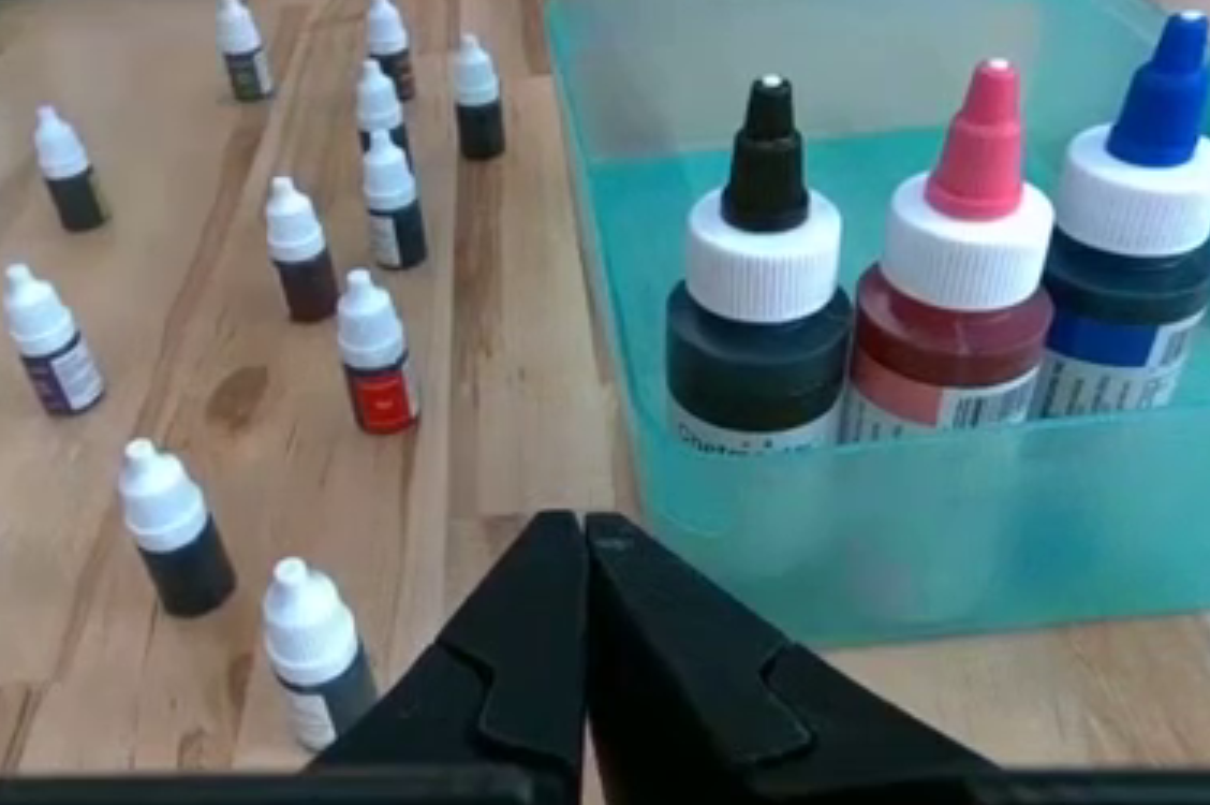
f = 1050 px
In this image, the depth of the black-tipped bottle at pixel x=754, y=307 is roughly 18.7 centimetres.
In reality, the pink-capped bottle at pixel x=957, y=307 is 2.6 centimetres wide.
By my estimate, the pink-capped bottle at pixel x=957, y=307 is 18.1 centimetres from the camera.
